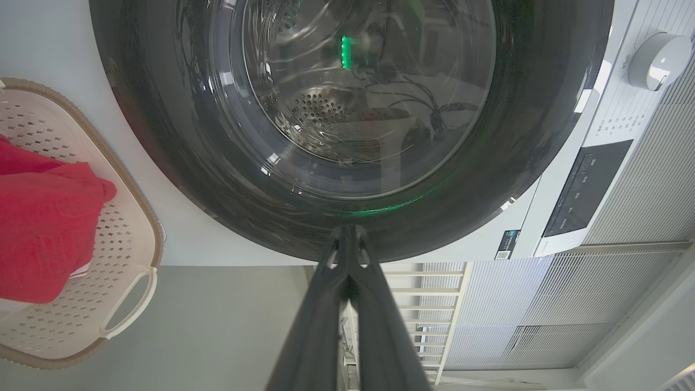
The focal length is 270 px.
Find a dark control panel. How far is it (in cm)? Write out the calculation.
Position in the image: (586, 195)
Edge pixels: (559, 234), (607, 144)
Size in pixels = sqrt((607 - 559)^2 + (234 - 144)^2) = 102 px
Real size: about 15.5 cm
Depth = focal length * real size / size in pixels = 270 * 15.5 / 102 = 41.0 cm
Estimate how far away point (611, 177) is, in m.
0.39
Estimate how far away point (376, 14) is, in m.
0.29
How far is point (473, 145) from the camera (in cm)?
31.9
